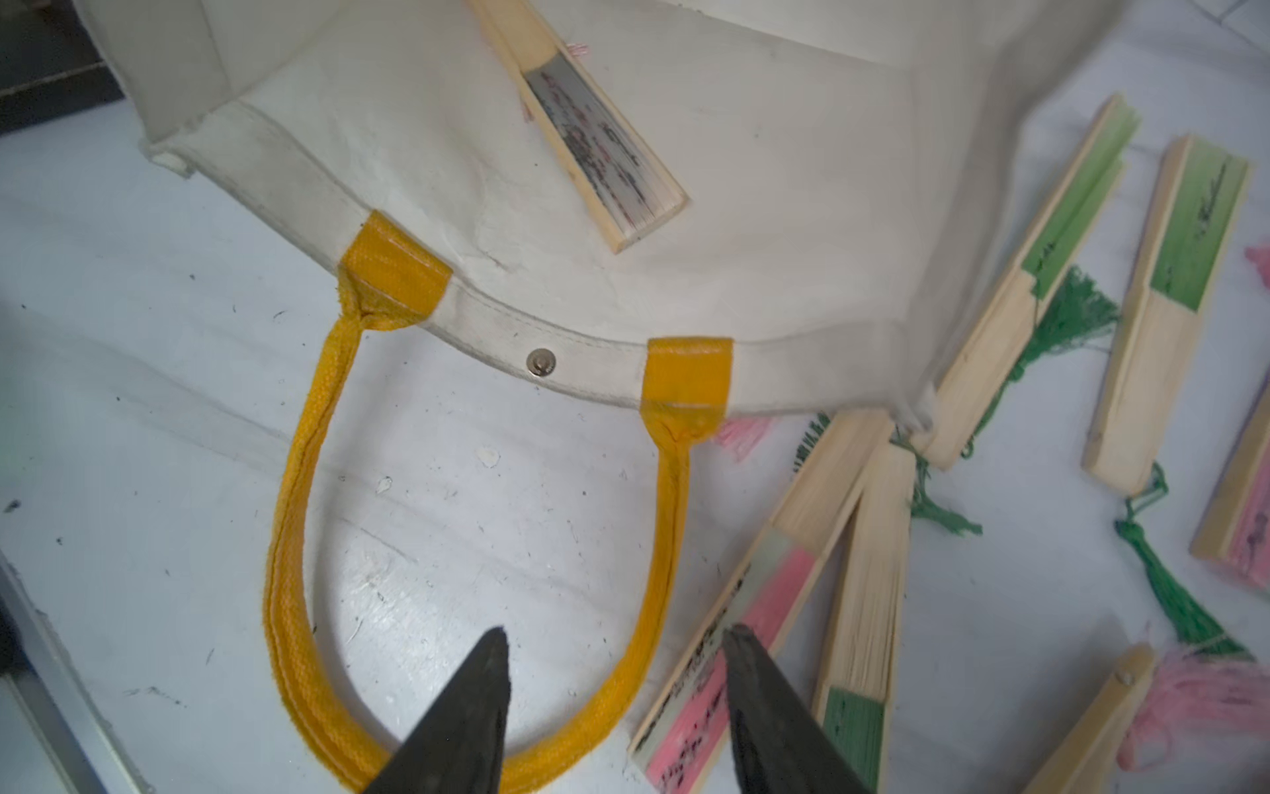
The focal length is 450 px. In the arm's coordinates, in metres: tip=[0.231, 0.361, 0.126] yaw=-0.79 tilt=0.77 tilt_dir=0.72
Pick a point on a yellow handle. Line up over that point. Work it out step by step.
Yellow handle: pixel (390, 266)
Spot straight below the gripper: (607, 596)
Offset right in the picture ≈ -0.093 m
Offset up in the picture ≈ 0.120 m
Picture right, in the arm's axes = (cos(yaw), sin(yaw)) = (cos(-0.79), sin(-0.79)) = (0.704, -0.710)
Picture up, in the arm's axes = (-sin(yaw), cos(yaw)) = (0.710, 0.704)
Move = offset right * picture right + offset up * picture up = -0.093 * (0.704, -0.710) + 0.120 * (0.710, 0.704) = (0.020, 0.151) m
Target = tip + move = (0.231, 0.361) + (0.020, 0.151) = (0.251, 0.512) m
Length of the move = sqrt(0.020^2 + 0.151^2) = 0.152 m
Lined up to begin with (within 0.02 m)? 0.152 >= 0.02, so no
